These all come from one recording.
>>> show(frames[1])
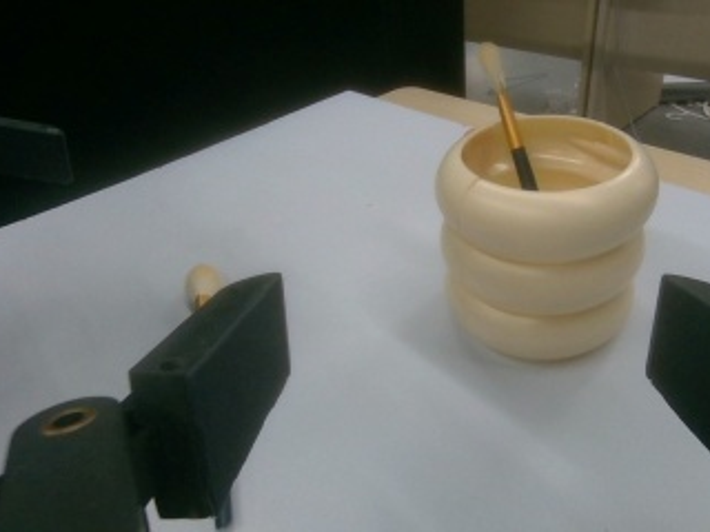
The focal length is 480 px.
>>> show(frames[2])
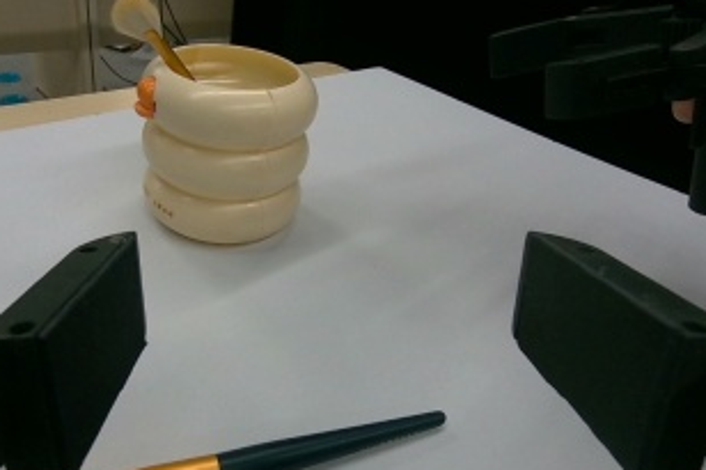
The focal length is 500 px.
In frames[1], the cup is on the right.
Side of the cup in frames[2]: left.
